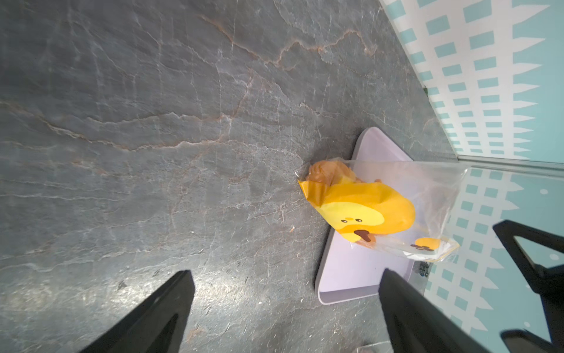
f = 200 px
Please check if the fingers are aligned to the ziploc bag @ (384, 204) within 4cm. no
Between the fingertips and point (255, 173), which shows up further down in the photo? the fingertips
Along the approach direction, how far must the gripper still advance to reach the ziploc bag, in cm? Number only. 9.1
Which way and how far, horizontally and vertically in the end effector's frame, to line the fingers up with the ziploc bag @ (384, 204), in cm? 9.5 right, then 2.2 down
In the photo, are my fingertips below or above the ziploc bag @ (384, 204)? below
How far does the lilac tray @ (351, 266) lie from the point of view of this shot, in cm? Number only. 35.2
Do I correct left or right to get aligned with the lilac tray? right
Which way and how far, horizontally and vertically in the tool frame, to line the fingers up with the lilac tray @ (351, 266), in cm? 12.0 right, then 21.3 down
